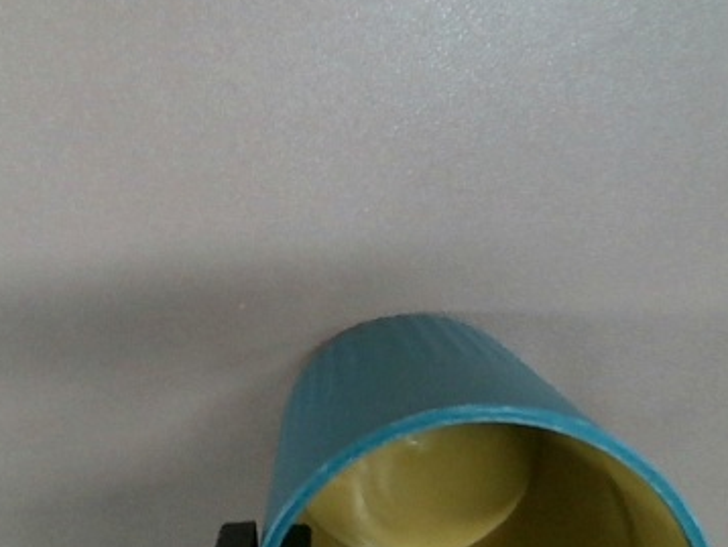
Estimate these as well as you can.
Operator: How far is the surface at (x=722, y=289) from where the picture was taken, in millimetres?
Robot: Roughly 217 mm
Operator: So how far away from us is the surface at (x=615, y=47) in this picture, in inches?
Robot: Roughly 8.1 in
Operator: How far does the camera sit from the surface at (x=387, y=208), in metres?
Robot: Roughly 0.211 m
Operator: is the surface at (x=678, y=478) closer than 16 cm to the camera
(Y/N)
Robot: N
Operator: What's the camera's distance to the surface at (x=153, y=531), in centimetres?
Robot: Roughly 22.4 cm
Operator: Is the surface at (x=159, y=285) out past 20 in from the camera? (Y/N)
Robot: N
